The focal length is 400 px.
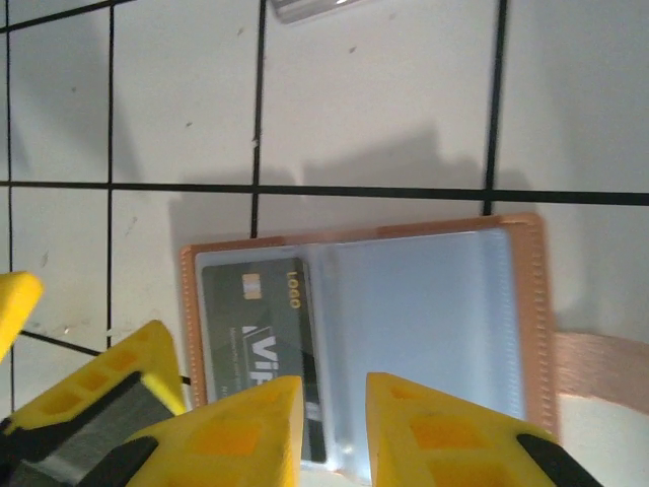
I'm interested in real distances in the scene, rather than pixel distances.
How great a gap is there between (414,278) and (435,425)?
3.30 inches

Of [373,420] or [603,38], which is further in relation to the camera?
[603,38]

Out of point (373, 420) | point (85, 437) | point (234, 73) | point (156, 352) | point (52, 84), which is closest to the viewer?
point (373, 420)

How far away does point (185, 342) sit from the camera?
0.21 meters

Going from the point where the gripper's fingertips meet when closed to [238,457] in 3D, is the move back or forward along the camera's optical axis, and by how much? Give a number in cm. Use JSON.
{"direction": "back", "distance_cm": 3.4}

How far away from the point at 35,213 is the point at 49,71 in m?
0.09

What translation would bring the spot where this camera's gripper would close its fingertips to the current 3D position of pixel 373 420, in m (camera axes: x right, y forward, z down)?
(0.007, -0.016, -0.001)

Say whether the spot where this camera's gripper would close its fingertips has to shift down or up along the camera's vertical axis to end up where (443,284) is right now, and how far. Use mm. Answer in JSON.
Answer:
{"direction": "up", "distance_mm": 21}

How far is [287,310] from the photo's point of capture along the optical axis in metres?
0.17

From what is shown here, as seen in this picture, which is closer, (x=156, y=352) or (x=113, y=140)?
(x=156, y=352)

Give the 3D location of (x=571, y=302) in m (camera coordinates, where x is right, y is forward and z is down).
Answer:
(0.083, 0.133, 0.018)

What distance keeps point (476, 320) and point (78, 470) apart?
0.14 m

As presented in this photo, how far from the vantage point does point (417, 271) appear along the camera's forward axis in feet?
0.49

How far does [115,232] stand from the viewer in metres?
0.23

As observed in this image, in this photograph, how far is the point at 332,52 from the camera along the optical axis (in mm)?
165

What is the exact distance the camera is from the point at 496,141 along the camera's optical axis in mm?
140

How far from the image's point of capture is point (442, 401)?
75 millimetres

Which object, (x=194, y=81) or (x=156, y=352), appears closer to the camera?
(x=156, y=352)

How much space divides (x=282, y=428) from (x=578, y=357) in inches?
4.43

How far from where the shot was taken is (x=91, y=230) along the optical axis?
0.23 metres

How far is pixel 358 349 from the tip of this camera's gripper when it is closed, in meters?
0.07

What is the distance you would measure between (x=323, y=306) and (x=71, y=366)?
188mm

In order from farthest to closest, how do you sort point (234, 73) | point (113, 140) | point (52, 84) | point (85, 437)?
1. point (52, 84)
2. point (113, 140)
3. point (234, 73)
4. point (85, 437)

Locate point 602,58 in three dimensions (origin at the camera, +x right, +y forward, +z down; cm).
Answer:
(8.8, 12.6, -6.0)

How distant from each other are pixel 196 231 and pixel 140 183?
0.153 feet

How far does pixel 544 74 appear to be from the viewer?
0.436 feet

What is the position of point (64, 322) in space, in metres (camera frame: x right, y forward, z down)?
(-0.164, 0.251, 0.047)
